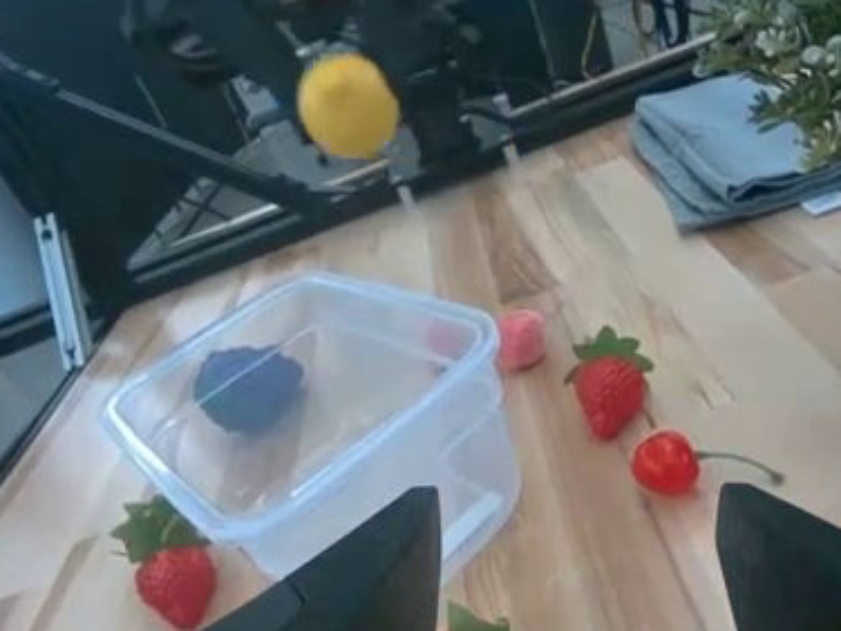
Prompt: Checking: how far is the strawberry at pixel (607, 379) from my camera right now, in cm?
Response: The strawberry at pixel (607, 379) sits about 31.5cm away.

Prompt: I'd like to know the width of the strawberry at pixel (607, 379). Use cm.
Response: Best guess: 3.5cm.

